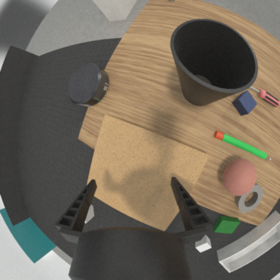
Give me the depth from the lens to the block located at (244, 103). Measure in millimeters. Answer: Its depth is about 130 mm.
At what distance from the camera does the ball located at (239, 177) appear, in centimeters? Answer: Maybe 11.9 cm.
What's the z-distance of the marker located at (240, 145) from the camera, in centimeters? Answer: Around 14.9 cm.
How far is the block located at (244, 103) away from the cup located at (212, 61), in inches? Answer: approx 3.0 in
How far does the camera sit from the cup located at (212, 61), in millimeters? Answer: Roughly 120 mm from the viewpoint.
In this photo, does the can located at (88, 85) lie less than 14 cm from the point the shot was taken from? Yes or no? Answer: No.
